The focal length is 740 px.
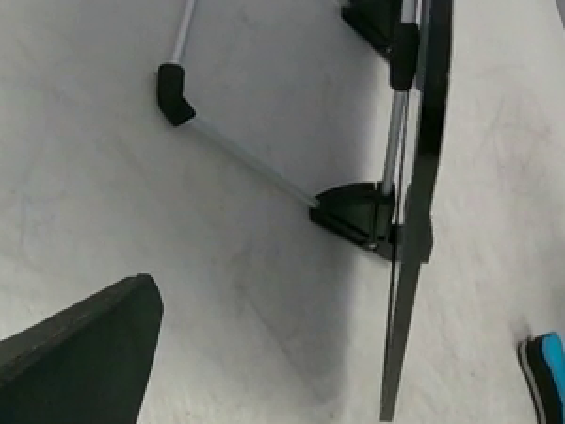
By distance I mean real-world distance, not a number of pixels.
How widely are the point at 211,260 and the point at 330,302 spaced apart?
0.248 ft

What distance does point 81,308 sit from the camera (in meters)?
0.129

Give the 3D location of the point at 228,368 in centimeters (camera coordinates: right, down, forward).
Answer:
(-2.0, 6.0, 28.7)

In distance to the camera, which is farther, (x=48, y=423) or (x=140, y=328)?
(x=140, y=328)

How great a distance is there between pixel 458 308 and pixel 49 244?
0.274m

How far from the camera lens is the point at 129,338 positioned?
5.46 inches

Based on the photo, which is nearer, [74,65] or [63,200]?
[63,200]

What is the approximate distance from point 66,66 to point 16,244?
2.76 inches

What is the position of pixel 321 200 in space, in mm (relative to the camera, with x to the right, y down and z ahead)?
(19, -5, 354)

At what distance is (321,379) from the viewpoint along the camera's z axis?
1.074 feet

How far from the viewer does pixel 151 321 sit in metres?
0.152

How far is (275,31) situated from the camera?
37.7cm

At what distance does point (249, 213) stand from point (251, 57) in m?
0.081

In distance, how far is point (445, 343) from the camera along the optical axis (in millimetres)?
420

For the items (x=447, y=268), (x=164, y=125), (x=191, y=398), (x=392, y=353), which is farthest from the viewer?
(x=447, y=268)

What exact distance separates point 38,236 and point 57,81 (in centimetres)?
5.7

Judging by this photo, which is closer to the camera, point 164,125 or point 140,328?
point 140,328

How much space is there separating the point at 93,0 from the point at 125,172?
0.068m

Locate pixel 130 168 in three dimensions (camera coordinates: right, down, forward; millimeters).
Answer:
(-55, -16, 280)

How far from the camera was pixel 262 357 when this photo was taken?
0.304 m

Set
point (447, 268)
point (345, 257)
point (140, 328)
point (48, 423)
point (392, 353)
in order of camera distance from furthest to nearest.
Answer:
point (447, 268)
point (345, 257)
point (392, 353)
point (140, 328)
point (48, 423)

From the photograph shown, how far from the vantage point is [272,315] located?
1.032 feet

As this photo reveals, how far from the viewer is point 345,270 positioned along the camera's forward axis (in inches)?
14.39
